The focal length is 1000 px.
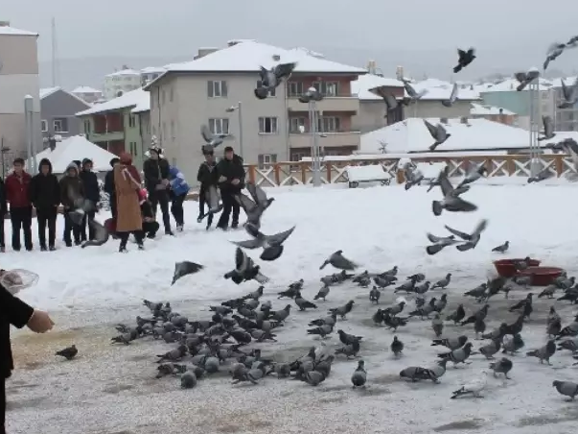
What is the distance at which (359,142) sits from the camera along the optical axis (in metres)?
70.0

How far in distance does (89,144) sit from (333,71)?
2954 cm

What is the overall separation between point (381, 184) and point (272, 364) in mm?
21351

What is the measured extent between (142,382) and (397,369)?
7.72ft

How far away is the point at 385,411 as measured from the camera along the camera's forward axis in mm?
7703

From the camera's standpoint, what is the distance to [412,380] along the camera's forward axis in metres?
8.66

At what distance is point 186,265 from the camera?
11550mm

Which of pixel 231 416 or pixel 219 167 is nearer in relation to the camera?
pixel 231 416

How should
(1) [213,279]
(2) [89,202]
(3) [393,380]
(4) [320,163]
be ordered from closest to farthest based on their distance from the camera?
1. (3) [393,380]
2. (1) [213,279]
3. (2) [89,202]
4. (4) [320,163]

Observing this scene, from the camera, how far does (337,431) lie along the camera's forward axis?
7156mm

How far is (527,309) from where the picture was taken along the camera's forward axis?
34.8 feet

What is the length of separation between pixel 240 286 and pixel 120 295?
187 centimetres

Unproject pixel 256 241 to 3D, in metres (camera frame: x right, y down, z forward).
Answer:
(-0.41, 0.31, 12.47)

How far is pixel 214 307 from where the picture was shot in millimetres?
11276

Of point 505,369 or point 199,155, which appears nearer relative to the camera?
point 505,369

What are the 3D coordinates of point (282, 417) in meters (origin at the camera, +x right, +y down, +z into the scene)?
(-0.05, 1.54, 7.63)

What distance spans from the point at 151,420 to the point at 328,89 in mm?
59811

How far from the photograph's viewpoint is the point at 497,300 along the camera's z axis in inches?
518

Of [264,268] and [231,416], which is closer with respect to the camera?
[231,416]

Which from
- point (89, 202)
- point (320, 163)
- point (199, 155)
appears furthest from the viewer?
point (199, 155)

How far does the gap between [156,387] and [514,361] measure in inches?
131

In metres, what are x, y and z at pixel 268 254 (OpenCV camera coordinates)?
(-0.24, 0.45, 11.79)

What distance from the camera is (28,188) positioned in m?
17.9
